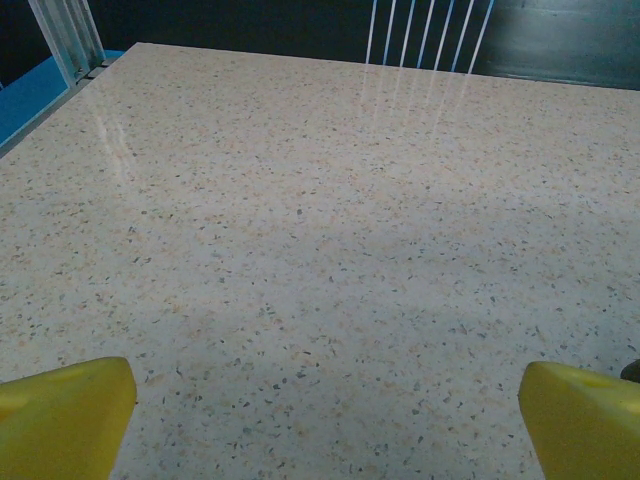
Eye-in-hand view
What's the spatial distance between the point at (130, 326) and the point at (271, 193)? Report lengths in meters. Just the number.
0.121
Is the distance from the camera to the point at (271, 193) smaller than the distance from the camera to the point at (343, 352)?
nope
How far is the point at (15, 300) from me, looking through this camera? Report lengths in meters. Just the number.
0.198
